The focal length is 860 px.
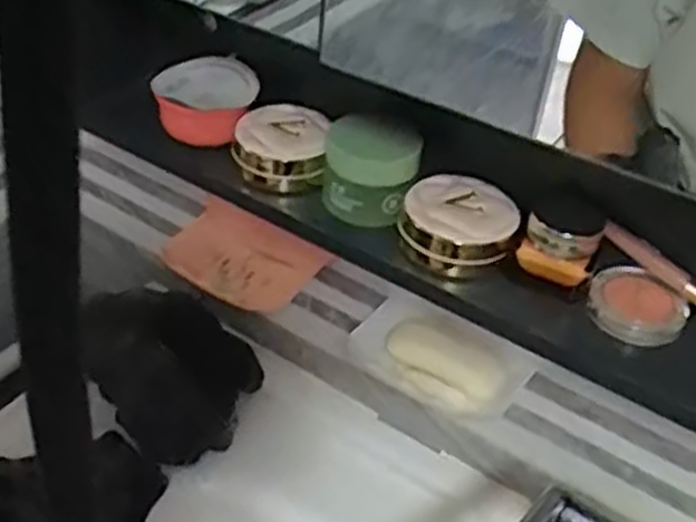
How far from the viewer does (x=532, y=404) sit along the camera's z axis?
2.078 ft

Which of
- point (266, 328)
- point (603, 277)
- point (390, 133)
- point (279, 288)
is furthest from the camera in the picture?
point (266, 328)

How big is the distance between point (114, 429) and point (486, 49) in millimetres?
1793

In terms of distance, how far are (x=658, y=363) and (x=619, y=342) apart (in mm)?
25

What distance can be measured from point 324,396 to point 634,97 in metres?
0.451

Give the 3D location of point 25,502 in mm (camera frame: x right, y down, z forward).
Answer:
(-270, 202, 705)

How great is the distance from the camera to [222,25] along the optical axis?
672 mm

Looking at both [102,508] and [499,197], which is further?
[102,508]

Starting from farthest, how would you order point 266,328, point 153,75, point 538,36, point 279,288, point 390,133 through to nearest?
point 538,36 → point 266,328 → point 279,288 → point 153,75 → point 390,133

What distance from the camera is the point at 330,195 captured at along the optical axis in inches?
23.06

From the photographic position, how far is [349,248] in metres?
0.594

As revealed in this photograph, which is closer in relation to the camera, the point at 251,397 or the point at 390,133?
the point at 390,133

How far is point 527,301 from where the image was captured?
0.548 m

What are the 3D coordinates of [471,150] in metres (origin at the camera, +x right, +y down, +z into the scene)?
(0.081, -0.073, 0.569)

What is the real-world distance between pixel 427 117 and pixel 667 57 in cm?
43.4

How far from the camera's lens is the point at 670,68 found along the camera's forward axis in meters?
0.888

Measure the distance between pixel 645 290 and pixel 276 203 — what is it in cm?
25.4

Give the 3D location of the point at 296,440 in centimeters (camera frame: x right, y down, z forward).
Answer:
(-4.9, 16.9, 80.9)

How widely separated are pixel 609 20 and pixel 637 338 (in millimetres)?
455

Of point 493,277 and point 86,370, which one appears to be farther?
point 86,370

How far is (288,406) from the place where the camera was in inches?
32.55

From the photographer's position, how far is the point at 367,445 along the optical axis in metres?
0.799

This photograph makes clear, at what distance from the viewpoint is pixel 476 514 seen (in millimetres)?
752
